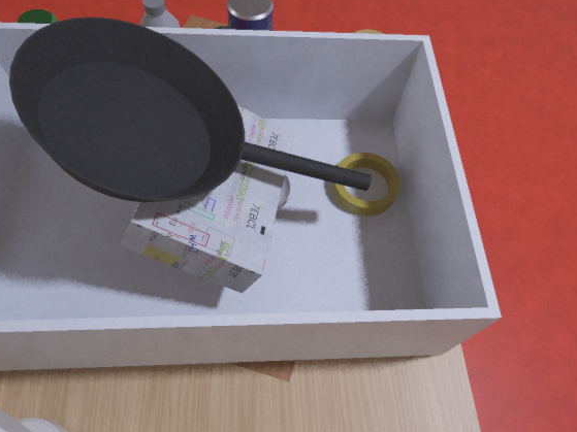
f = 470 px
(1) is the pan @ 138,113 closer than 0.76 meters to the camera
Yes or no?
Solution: Yes
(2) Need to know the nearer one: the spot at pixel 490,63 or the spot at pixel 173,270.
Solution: The spot at pixel 173,270
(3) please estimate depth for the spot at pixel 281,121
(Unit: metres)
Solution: 0.771 meters
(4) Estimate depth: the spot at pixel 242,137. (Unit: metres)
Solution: 0.552 meters
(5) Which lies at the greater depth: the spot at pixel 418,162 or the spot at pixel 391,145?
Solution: The spot at pixel 391,145
